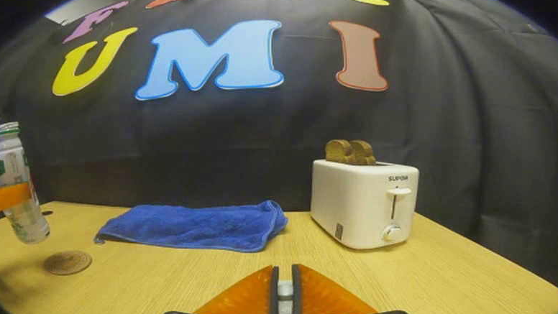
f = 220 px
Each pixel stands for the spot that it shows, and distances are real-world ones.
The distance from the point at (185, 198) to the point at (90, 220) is 294 mm.
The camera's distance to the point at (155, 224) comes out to 332 mm.
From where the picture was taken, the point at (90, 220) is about 374 mm away.
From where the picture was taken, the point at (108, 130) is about 445 mm away.
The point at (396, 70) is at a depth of 505 mm.
